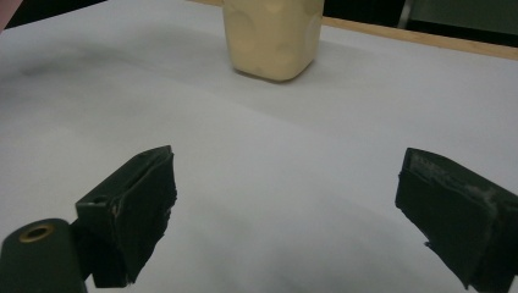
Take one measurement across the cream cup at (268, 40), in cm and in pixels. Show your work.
Real size ≈ 9.6 cm
Opposite edges: (226, 40), (318, 40)
Size in the image = 318 − 226 = 92 px
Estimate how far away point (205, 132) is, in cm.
22.4
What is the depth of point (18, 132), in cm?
23.6
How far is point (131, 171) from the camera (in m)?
0.072
